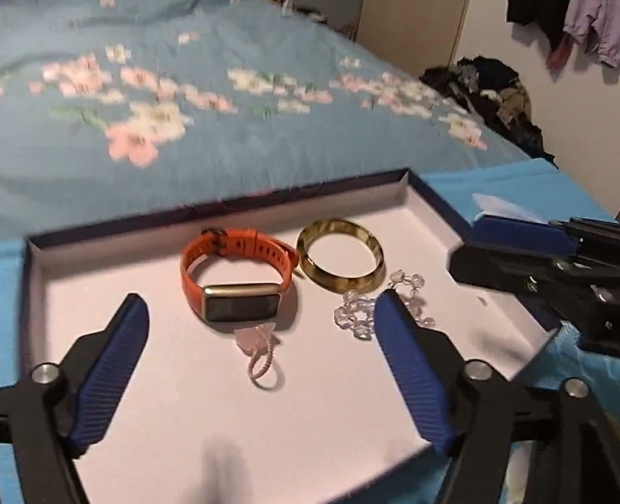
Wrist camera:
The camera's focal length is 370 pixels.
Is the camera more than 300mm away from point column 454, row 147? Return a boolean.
True

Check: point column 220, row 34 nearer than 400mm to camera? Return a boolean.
False

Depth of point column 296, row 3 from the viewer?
2023mm.

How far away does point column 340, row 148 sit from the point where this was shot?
525mm.

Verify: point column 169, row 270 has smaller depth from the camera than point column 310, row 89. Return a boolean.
True

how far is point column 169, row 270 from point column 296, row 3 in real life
2407mm.

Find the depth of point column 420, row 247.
284mm.

